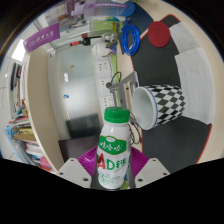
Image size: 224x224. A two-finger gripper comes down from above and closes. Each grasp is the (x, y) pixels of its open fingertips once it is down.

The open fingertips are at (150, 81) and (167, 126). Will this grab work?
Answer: Yes

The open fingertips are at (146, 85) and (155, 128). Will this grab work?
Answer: Yes

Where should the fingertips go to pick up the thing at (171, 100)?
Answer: [[147, 84], [157, 129]]

